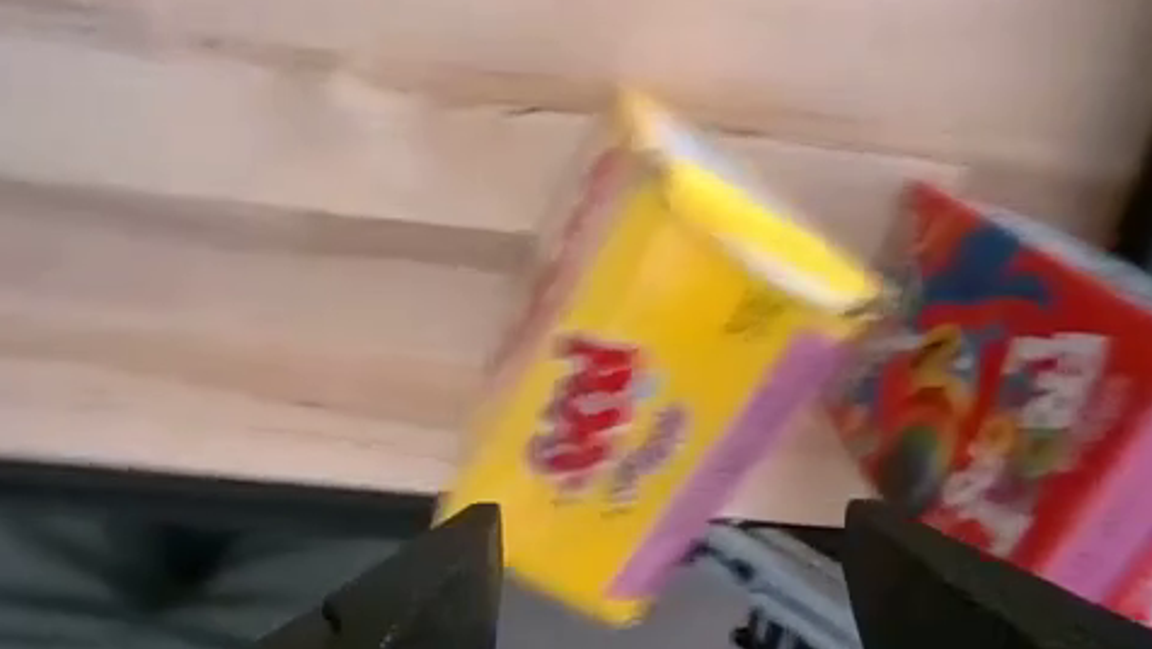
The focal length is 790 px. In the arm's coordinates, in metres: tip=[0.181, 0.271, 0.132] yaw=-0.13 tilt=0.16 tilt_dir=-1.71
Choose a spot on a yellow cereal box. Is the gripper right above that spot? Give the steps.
Yellow cereal box: at (698, 311)
Spot straight below the gripper: (679, 465)
Offset right in the picture ≈ 0.002 m
Offset up in the picture ≈ 0.025 m
Picture right, in the arm's axes = (cos(yaw), sin(yaw)) = (cos(-0.13), sin(-0.13)) = (0.992, -0.130)
Picture up, in the arm's axes = (-sin(yaw), cos(yaw)) = (0.130, 0.992)
Move = offset right · picture right + offset up · picture up = 0.002 · (0.992, -0.130) + 0.025 · (0.130, 0.992) = (0.005, 0.025) m
Goal = tip + move = (0.181, 0.271) + (0.005, 0.025) = (0.186, 0.296) m
Length of the move = √(0.005² + 0.025²) = 0.025 m
Lined up (within 0.02 m)? 0.025 ≥ 0.02, so no
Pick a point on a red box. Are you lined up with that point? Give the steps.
Red box: at (1102, 432)
Spot straight below the gripper: (679, 465)
Offset right in the picture ≈ 0.075 m
Offset up in the picture ≈ -0.003 m
Picture right, in the arm's axes = (cos(yaw), sin(yaw)) = (cos(-0.13), sin(-0.13)) = (0.992, -0.130)
Picture up, in the arm's axes = (-sin(yaw), cos(yaw)) = (0.130, 0.992)
Move = offset right · picture right + offset up · picture up = 0.075 · (0.992, -0.130) + (-0.003) · (0.130, 0.992) = (0.074, -0.013) m
Goal = tip + move = (0.181, 0.271) + (0.074, -0.013) = (0.255, 0.258) m
Length of the move = √(0.074² + (-0.013)²) = 0.075 m
Lined up (within 0.02 m)? 0.075 ≥ 0.02, so no
